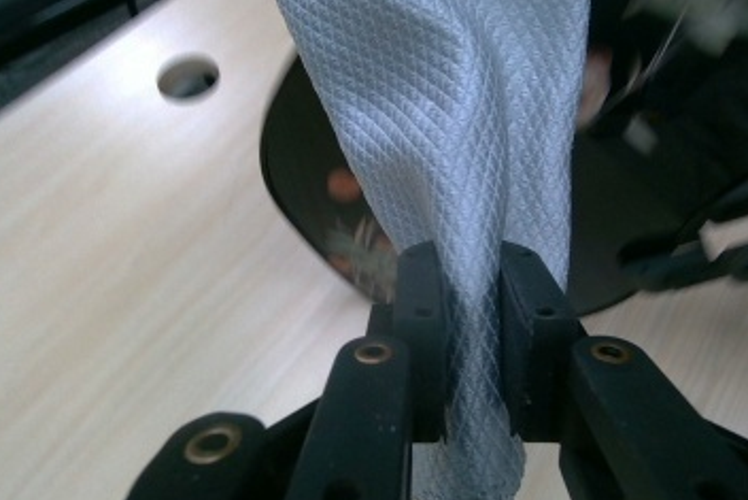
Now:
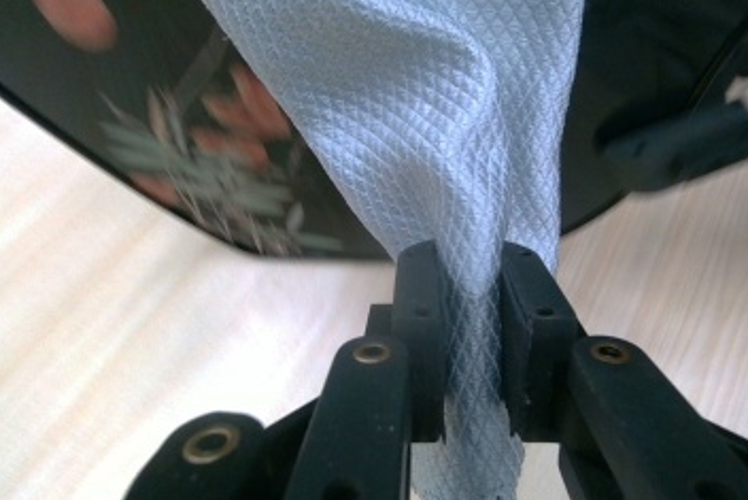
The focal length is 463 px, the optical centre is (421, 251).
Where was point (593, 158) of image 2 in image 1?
[613, 266]
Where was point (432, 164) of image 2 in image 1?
moved
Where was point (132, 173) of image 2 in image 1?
[334, 258]
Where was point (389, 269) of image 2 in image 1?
hidden
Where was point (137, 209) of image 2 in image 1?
[304, 271]
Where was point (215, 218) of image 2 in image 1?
[371, 285]
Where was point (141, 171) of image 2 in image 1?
[340, 258]
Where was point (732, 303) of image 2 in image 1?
[723, 368]
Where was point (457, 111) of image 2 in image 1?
moved
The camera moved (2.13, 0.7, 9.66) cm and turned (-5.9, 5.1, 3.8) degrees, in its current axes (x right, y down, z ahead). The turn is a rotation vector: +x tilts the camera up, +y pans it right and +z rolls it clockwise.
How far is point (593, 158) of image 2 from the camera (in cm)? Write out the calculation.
Same point in image 1: (613, 266)
Lens distortion: small
With the camera's turn undone = (613, 266) rotated by (5.9, -5.1, -3.8) degrees = (566, 207)
Parallax in y = 207 − 158 = 49 px
Pixels from centre = 207 − 251 = -44 px
Depth = (focal length × move down − pixels from centre × move ahead) ÷ parallax = (463 × 0.7 − (-44) × 9.66) ÷ 49 = (324.1 − (-425.04)) ÷ 49 = 749.14 ÷ 49 = 15.3 cm
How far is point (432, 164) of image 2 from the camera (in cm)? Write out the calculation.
Same point in image 1: it moved, so can't triangulate
Depth by eye ≈ 8.6 cm
